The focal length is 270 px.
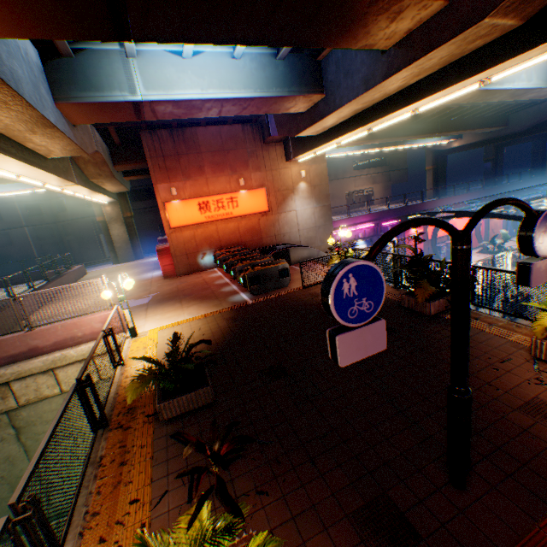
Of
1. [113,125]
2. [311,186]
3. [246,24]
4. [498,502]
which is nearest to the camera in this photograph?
[498,502]

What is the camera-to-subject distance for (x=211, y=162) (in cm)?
1748

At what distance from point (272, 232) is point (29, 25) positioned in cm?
1548

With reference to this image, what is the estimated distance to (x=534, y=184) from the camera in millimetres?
37094

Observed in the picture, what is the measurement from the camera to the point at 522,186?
36250 mm

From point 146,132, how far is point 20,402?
1422 centimetres

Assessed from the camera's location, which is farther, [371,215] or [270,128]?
[371,215]

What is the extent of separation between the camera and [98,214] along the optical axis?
2730cm

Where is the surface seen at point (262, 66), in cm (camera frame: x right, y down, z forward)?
(-40, -786, 1037)

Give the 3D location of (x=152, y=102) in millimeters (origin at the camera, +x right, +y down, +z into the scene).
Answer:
(-4173, -5884, 9438)

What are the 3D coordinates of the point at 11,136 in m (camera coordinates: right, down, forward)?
(-7.72, -4.04, 8.06)

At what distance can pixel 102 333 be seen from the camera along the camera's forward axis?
23.6 feet

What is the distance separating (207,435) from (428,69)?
37.1 ft

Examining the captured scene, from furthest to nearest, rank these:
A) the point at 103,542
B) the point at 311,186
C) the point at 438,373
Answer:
the point at 311,186, the point at 438,373, the point at 103,542

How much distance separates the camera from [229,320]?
377 inches

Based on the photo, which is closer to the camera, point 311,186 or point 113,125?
point 113,125

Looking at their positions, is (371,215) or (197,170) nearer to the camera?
(197,170)

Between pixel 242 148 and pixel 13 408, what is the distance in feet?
55.3

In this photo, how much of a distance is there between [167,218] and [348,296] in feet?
55.1

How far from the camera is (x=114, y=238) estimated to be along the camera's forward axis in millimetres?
27844

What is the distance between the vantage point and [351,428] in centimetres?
450

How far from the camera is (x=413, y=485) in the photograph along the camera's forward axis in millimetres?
3523

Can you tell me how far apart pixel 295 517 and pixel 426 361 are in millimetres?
3994
